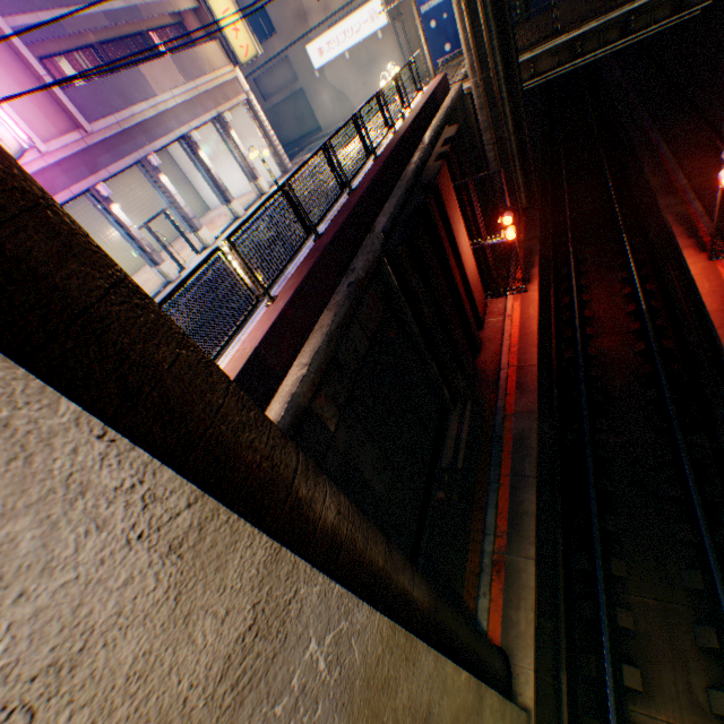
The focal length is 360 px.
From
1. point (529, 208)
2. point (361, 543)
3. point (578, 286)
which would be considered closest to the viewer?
point (361, 543)

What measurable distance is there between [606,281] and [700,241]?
297cm

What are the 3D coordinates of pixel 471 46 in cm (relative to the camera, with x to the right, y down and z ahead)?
(444, -1280, 1471)

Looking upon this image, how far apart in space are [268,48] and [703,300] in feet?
105

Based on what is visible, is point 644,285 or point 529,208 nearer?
point 644,285

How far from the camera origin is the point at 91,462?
3.86ft

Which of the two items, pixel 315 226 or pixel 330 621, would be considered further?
pixel 315 226

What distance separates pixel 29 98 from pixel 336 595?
58.0ft

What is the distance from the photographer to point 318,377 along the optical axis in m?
6.23

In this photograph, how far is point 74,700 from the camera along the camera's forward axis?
3.57ft

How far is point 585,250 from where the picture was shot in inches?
654

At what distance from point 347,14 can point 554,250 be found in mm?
21609

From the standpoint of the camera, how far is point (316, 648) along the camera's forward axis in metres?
2.00

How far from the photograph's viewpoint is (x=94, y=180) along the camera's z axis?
13.4 meters

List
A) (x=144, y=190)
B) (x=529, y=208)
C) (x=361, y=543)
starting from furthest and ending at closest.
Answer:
(x=144, y=190) → (x=529, y=208) → (x=361, y=543)

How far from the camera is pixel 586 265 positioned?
626 inches

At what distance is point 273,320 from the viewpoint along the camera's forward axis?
602cm

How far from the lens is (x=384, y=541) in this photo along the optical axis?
3.59 metres

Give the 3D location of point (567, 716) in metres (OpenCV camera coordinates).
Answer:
(4.13, 7.14, 7.29)

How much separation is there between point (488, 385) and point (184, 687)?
39.0ft

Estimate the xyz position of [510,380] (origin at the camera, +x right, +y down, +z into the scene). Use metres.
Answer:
(4.88, 0.61, 11.87)

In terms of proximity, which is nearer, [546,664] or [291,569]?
[291,569]

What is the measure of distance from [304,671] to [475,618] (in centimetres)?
768
